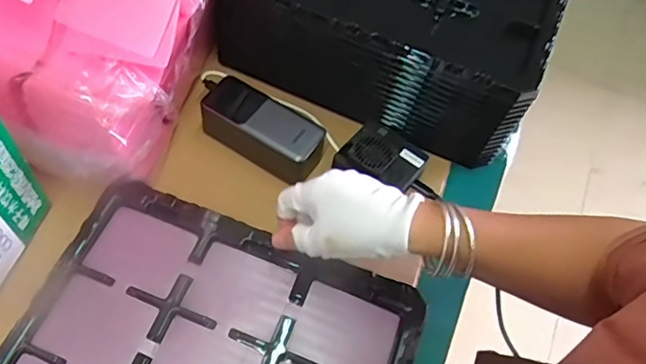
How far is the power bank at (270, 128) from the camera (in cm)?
57.0
